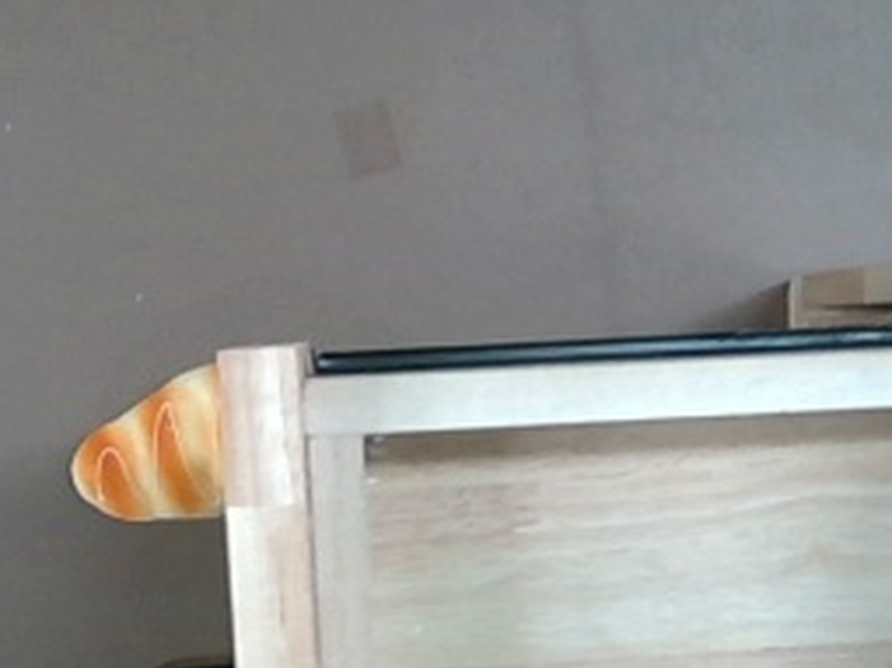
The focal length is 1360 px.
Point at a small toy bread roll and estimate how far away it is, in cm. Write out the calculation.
Location: (148, 463)
Opposite edges: (143, 399), (148, 518)
Span in pixels = √((148 − 143)² + (518 − 399)²) = 119 px
Physical span ≈ 4.9 cm
Depth = focal length × physical span ÷ span in pixels = 1360 × 4.9 ÷ 119 = 56.0 cm
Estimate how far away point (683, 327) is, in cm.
58.8
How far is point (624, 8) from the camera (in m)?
0.570
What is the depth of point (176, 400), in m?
0.557
